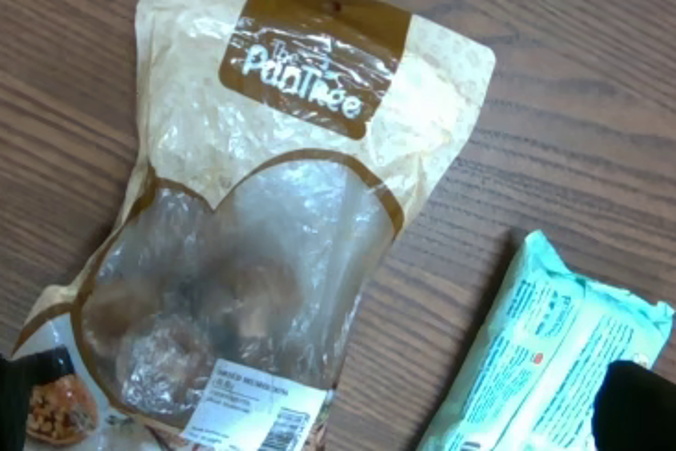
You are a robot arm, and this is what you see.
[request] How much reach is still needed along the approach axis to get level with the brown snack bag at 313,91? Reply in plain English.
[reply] For the fingertips to be even with the brown snack bag at 313,91, the arm must advance 171 mm.
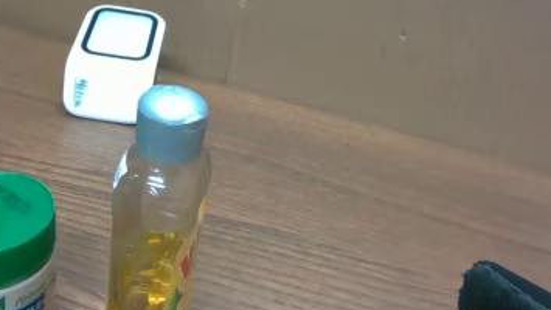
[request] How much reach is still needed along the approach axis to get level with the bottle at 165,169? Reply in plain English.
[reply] For the fingertips to be even with the bottle at 165,169, the arm must advance 113 mm.
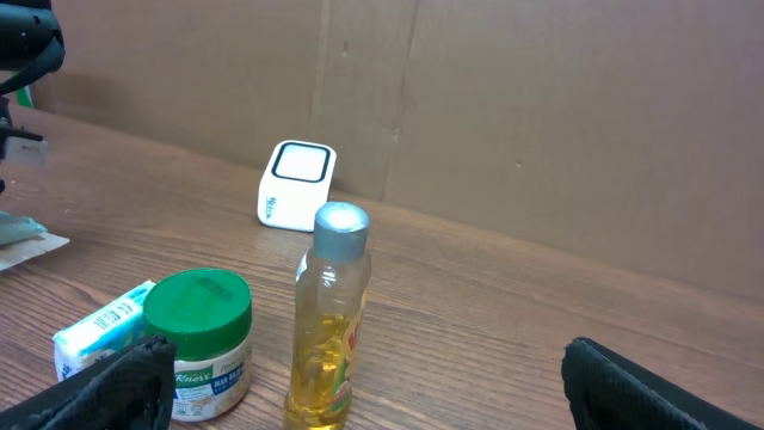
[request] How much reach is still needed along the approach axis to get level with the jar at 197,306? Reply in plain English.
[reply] For the fingertips to be even with the jar at 197,306, the arm must advance 126 mm.
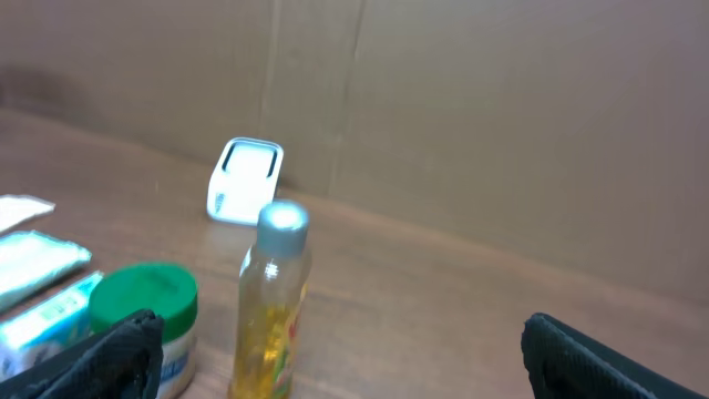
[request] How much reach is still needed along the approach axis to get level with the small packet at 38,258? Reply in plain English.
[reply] For the fingertips to be even with the small packet at 38,258, the arm must advance 204 mm.
